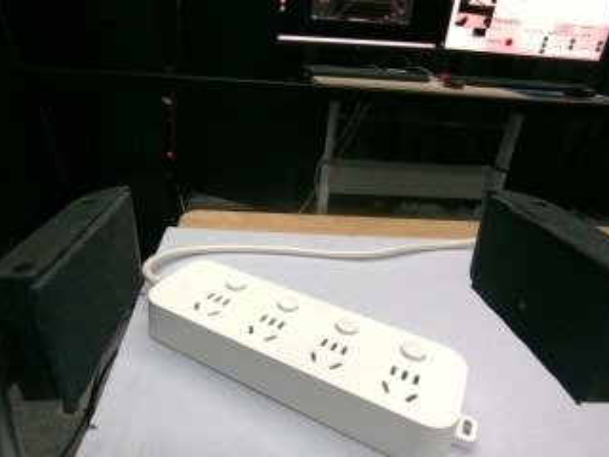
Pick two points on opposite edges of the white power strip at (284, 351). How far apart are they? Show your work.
Physical size ≈ 20.8 cm
Edge pixels: (150, 302), (475, 421)
Apparent size = √((475 − 150)² + (421 − 302)²) = 346 px
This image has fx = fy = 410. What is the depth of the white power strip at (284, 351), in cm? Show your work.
Depth = focal length × physical size / apparent size = 410 × 20.8 / 346 = 24.6 cm
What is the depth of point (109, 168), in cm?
144.2
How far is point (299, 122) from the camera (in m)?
2.046
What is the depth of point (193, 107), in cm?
205.1
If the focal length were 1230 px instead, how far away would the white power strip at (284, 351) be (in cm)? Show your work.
Depth = focal length × physical size / apparent size = 1230 × 20.8 / 346 = 73.9 cm
